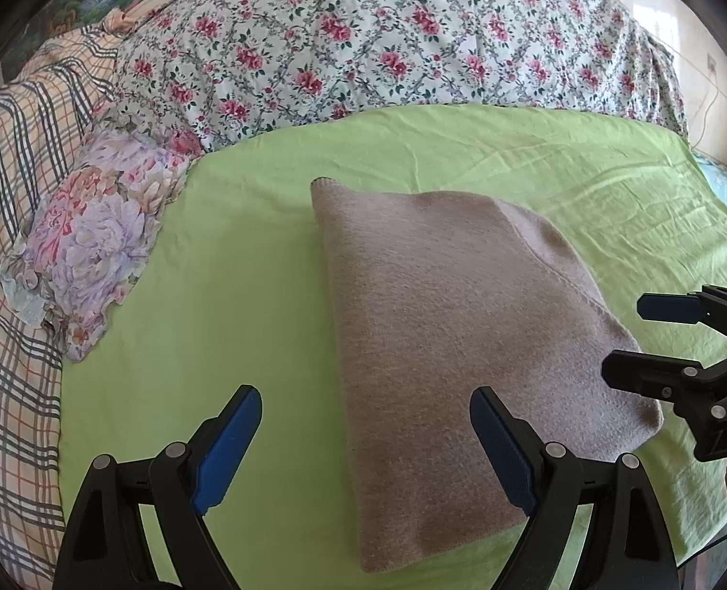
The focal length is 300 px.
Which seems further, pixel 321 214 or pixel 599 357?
pixel 321 214

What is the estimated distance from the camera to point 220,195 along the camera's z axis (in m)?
0.403

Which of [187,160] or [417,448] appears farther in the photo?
[187,160]

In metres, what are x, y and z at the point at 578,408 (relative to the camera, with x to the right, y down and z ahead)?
(0.137, 0.071, 0.140)

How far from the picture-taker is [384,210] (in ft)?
0.836

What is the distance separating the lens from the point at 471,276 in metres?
0.197

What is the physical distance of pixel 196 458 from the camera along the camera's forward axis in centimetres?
6.3

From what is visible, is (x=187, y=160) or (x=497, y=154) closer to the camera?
(x=497, y=154)

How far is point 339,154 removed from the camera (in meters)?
0.407

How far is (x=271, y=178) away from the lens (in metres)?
0.403

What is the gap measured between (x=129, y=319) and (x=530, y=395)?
437mm

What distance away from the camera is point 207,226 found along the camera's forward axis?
374 mm

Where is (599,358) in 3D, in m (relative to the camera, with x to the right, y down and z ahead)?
(0.160, 0.041, 0.148)

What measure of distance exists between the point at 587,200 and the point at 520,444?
40.6 cm

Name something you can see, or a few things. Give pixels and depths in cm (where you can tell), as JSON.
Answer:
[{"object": "flowered quilt", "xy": [371, 48]}, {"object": "green bed sheet", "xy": [236, 283], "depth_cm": 30.3}]

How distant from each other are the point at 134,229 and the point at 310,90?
0.371 metres

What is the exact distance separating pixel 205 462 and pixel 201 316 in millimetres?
257

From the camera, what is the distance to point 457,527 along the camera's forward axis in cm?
11.9
